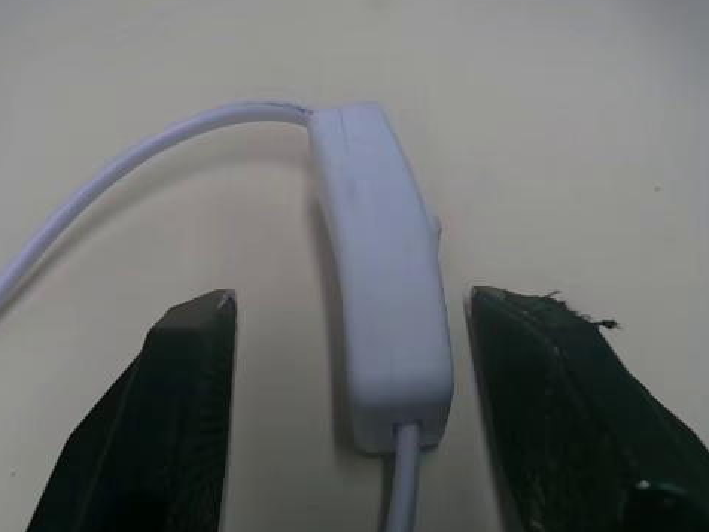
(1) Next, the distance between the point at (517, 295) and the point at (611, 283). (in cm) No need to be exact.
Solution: 2
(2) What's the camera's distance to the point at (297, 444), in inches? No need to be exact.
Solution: 4
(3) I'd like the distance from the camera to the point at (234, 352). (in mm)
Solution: 103
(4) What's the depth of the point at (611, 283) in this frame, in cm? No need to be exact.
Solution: 11
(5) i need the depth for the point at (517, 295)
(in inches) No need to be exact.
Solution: 4
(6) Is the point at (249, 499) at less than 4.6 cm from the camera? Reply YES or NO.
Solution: NO.
